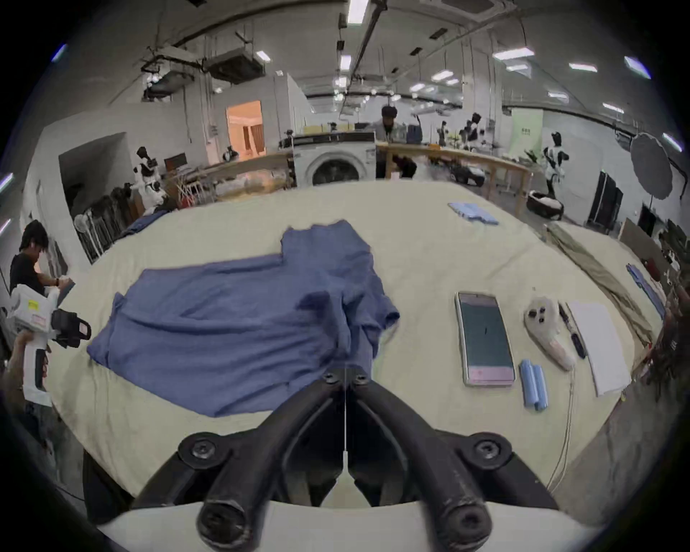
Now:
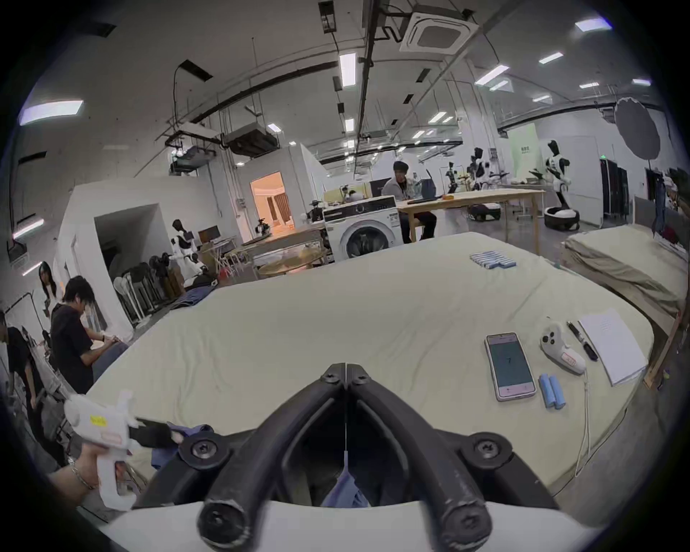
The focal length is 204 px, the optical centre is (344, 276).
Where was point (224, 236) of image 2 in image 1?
[190, 164]
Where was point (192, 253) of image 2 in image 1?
[155, 181]
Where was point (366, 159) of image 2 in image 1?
[356, 101]
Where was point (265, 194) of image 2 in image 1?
[241, 123]
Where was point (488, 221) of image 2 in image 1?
[470, 185]
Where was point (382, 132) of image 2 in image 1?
[380, 77]
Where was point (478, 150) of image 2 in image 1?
[476, 116]
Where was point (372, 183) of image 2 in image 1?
[357, 124]
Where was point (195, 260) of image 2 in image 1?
[157, 188]
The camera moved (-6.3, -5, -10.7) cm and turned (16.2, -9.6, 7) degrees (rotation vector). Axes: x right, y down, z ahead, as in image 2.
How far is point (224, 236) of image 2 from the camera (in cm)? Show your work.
Same point in image 1: (190, 164)
Lens distortion: too large to triangulate
Depth ≈ 574.9 cm
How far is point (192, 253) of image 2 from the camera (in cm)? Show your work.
Same point in image 1: (155, 181)
Lens distortion: too large to triangulate
Depth ≈ 331.9 cm
